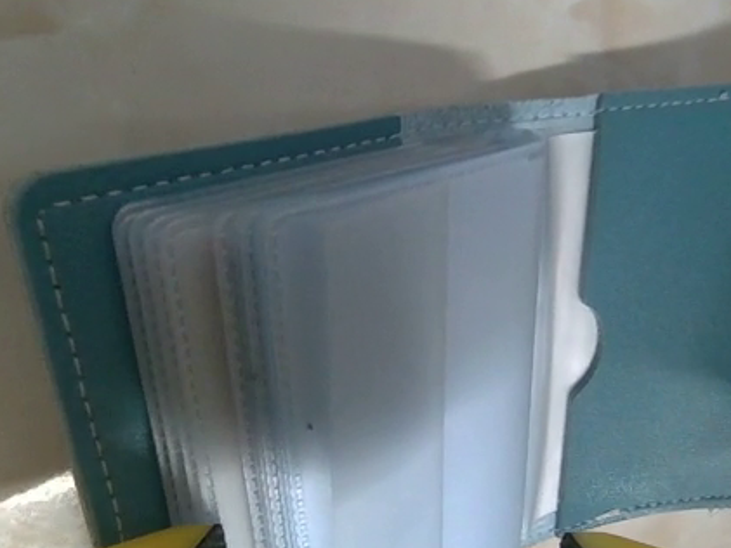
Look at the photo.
> What distance is there between the white credit card at (570,345) and the spot at pixel (648,510)? Round it. Use a full sentence.
In the real scene, the white credit card at (570,345) and the spot at pixel (648,510) are separated by 2 inches, point to point.
> Which is more close to camera, the white credit card at (570,345) or the spot at pixel (400,56)? Use a full sentence.
Depth-wise, of the white credit card at (570,345) and the spot at pixel (400,56), the nearer is the spot at pixel (400,56).
> Work out whether the spot at pixel (202,354) or the spot at pixel (504,300) is the more distant one. Use a full sentence.
Between the spot at pixel (202,354) and the spot at pixel (504,300), the more distant from the lens is the spot at pixel (504,300).
> How far are the spot at pixel (400,56) and the spot at pixel (302,292) from each other? Round it. Use a full sentence.
The spot at pixel (400,56) and the spot at pixel (302,292) are 2 inches apart.
> Give me the range from the camera to the spot at pixel (648,510). Round it. Use a full sentence.
Relative to the camera, the spot at pixel (648,510) sits at a depth of 7 inches.
> Find the depth of the spot at pixel (204,429). Round it. Use a full sentence.
Relative to the camera, the spot at pixel (204,429) sits at a depth of 4 inches.
> what depth is the spot at pixel (302,292) at
Round it. Use a full sentence.
The distance between the lens and the spot at pixel (302,292) is 3 inches.
